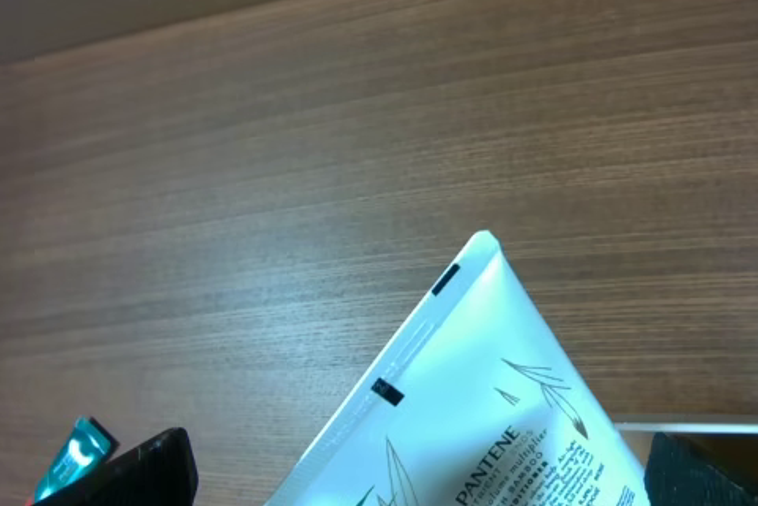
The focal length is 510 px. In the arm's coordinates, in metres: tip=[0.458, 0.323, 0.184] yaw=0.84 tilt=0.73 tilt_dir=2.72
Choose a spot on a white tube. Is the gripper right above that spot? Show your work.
White tube: pixel (467, 459)
Where the gripper would land: (455, 447)
Gap right in the image ~ 0.002 m
Gap up in the image ~ -0.004 m
Image right, in the arm's axes = (cos(yaw), sin(yaw)) = (cos(0.84), sin(0.84)) = (0.667, 0.745)
Image up, in the arm's axes = (-sin(yaw), cos(yaw)) = (-0.745, 0.667)
Move = gap right * image right + gap up * image up = 0.002 * (0.667, 0.745) + (-0.004) * (-0.745, 0.667) = (0.004, -0.001) m
Goal = tip + move = (0.458, 0.323) + (0.004, -0.001) = (0.462, 0.322) m
Length of the move = sqrt(0.004**2 + (-0.001)**2) = 0.004 m
Lined up (within 0.02 m)? 0.004 < 0.02, so yes
